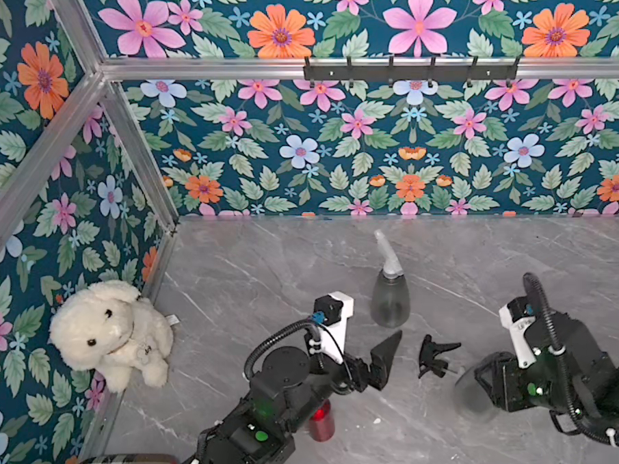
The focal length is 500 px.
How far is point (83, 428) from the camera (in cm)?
93.7
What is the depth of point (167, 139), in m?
1.096
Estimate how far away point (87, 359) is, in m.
0.827
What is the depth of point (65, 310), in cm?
82.8
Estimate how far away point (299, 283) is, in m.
1.109
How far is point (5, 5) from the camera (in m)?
0.745
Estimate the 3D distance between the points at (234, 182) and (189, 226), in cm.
16.9
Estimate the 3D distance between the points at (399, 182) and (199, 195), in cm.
48.9
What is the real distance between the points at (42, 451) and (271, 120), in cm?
73.2
